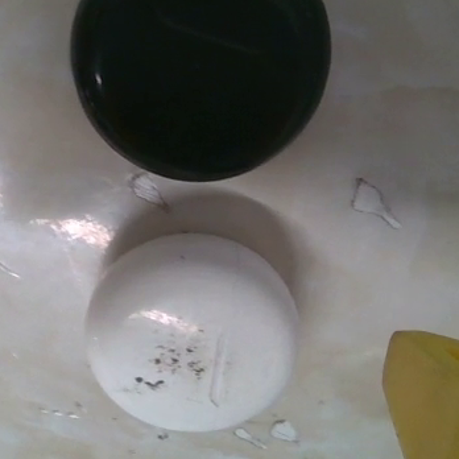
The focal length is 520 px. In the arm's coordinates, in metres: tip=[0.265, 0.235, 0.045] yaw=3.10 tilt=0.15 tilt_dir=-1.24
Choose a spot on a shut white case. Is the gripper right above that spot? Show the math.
Shut white case: at (193, 330)
Where the gripper would land: (174, 297)
Gap right in the image ≈ 0.003 m
Gap up in the image ≈ -0.007 m
Image right, in the arm's axes = (cos(yaw), sin(yaw)) = (cos(3.10), sin(3.10)) = (-0.999, 0.042)
Image up, in the arm's axes = (-sin(yaw), cos(yaw)) = (-0.042, -0.999)
Move = gap right · image right + gap up · image up = 0.003 · (-0.999, 0.042) + (-0.007) · (-0.042, -0.999) = (-0.003, 0.007) m
Goal = tip + move = (0.265, 0.235) + (-0.003, 0.007) = (0.262, 0.242) m
Distance to move = √((-0.003)² + 0.007²) = 0.008 m
Lined up (within 0.02 m)? 0.008 < 0.02, so yes
